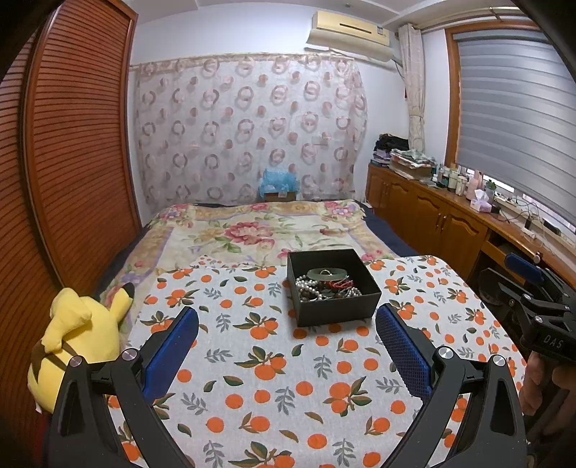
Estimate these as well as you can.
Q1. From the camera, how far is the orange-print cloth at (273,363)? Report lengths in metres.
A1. approximately 0.265 metres

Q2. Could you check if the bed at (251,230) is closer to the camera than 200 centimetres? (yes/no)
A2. yes

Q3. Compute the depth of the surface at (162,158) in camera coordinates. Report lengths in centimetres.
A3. approximately 178.4 centimetres

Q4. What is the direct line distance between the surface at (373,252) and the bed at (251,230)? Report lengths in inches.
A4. approximately 25.6 inches

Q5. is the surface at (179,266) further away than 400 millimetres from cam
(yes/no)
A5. yes

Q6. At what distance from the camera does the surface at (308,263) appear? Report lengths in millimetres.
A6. approximately 407 millimetres

